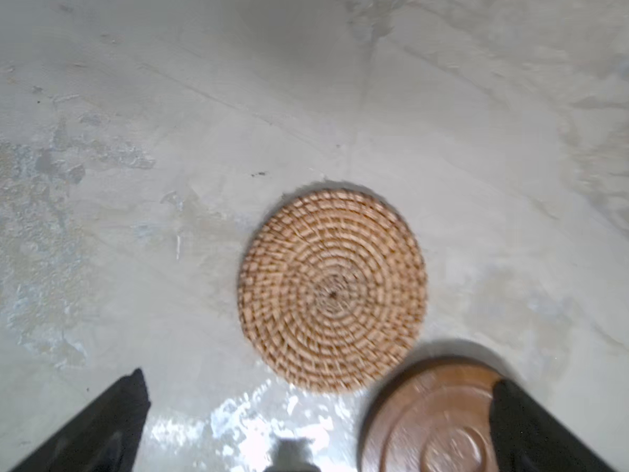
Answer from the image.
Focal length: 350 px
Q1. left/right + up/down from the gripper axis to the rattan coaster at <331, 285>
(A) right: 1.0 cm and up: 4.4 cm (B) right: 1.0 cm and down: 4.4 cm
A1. B

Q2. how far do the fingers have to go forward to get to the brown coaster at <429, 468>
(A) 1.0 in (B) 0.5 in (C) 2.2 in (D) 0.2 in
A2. C

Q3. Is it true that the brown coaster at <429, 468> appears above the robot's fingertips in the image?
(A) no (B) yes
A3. A

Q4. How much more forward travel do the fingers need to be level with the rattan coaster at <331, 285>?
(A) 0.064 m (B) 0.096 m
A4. B

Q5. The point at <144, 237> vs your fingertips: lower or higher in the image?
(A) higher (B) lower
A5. A

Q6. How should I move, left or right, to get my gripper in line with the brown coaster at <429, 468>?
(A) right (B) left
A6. A

